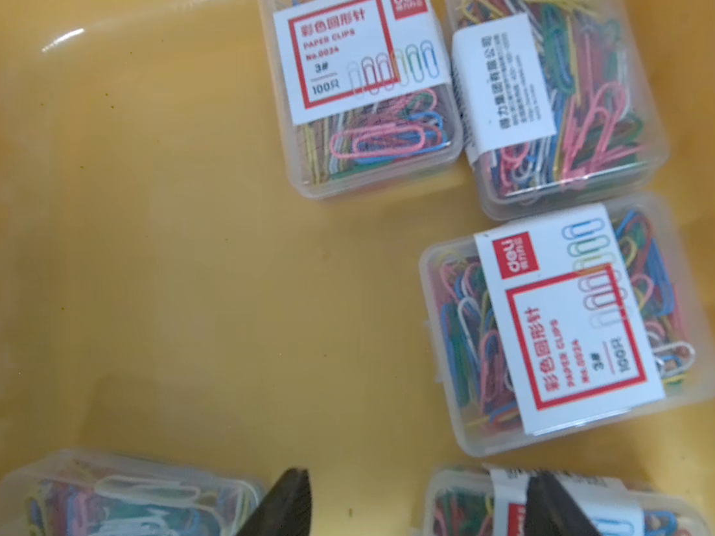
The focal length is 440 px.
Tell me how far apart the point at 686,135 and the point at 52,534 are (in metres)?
0.203

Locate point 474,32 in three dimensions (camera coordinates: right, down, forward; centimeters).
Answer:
(3.5, -6.5, 12.1)

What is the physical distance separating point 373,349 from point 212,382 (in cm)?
5.2

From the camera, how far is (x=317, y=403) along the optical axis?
0.465 ft

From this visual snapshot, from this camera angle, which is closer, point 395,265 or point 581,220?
point 581,220

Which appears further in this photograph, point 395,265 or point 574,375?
point 395,265

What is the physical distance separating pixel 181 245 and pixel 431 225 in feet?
0.274

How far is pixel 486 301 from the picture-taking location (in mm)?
113

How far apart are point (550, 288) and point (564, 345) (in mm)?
14

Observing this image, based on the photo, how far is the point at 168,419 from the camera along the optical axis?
0.150 m

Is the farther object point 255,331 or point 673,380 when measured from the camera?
point 255,331

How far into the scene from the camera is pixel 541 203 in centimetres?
11.8

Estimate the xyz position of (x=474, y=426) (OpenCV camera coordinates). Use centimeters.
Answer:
(3.2, 3.9, 11.4)

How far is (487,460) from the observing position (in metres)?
0.130

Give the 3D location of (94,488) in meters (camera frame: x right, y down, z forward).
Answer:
(-0.070, 0.055, 0.134)

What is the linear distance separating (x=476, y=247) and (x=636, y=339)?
0.046 m

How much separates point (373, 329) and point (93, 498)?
0.279 ft

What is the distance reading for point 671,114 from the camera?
114mm

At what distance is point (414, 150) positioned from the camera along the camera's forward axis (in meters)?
0.124

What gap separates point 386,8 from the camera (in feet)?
0.414

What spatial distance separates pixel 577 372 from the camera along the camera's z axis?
10.4cm
